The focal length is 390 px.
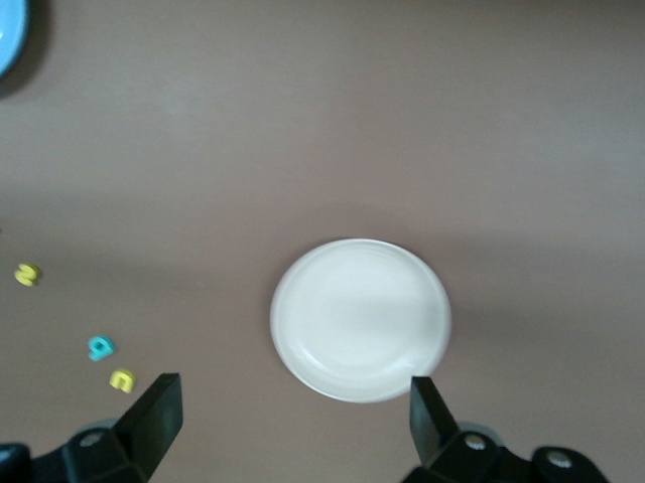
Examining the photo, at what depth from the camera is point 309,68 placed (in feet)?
1.362

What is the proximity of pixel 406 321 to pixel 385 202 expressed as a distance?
0.143 metres

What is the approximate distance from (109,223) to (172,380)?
1.258 feet

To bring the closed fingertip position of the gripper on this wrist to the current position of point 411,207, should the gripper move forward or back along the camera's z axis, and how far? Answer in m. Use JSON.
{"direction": "forward", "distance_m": 0.276}

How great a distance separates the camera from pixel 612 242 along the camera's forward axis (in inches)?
17.17

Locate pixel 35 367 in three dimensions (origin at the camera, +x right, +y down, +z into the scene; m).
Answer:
(-0.378, 0.163, 0.505)

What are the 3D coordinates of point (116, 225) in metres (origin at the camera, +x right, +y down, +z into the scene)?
(-0.248, -0.020, 0.461)

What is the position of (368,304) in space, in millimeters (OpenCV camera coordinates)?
(51, 72, 460)

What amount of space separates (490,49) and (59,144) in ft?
1.599

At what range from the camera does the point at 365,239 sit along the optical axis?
421mm

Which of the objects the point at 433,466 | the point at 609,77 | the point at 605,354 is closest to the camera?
the point at 433,466

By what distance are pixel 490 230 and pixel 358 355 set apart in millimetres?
213

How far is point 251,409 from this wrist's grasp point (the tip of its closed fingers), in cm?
38.1

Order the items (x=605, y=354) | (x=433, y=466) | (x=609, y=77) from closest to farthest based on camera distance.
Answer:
(x=433, y=466)
(x=609, y=77)
(x=605, y=354)

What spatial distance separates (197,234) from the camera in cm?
45.8

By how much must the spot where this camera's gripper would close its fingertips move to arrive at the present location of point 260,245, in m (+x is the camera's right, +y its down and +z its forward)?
(-0.065, -0.057, 0.293)

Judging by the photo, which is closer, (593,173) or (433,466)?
(433,466)

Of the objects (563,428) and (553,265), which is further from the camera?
(563,428)

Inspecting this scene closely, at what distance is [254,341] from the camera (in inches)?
18.98

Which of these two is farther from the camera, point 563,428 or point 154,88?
point 563,428

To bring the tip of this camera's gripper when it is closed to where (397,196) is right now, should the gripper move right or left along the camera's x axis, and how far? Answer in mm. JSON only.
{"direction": "right", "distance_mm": 92}

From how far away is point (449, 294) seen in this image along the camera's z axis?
18.01 inches

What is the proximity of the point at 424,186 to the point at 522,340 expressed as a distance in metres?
0.222

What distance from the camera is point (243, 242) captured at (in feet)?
1.499

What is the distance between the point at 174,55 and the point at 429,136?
290mm

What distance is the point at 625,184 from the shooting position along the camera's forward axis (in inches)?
16.64

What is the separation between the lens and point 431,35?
0.403 meters
